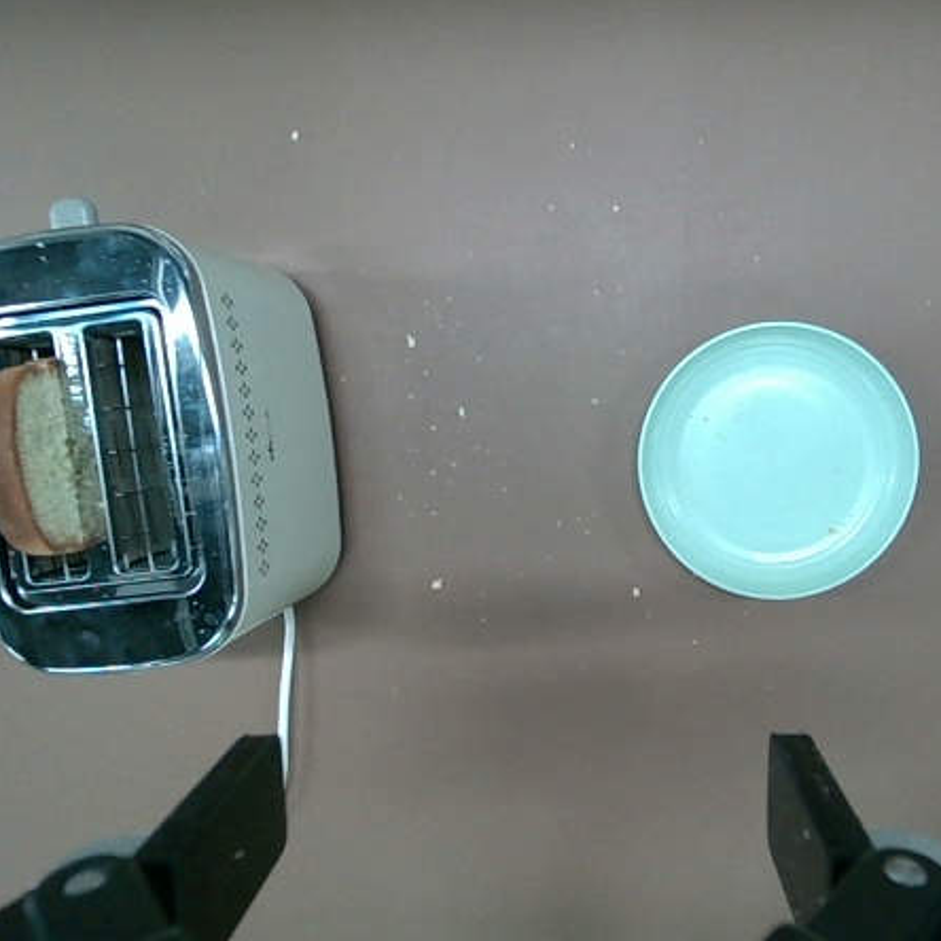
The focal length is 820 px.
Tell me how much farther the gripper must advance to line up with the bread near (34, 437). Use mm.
260mm more.
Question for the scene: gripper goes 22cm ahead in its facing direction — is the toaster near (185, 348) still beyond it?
yes
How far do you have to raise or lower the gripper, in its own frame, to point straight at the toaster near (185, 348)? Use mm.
It's 88mm up.
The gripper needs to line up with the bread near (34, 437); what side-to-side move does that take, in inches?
Just about 10.7in left.
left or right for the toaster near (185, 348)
I'd say left.
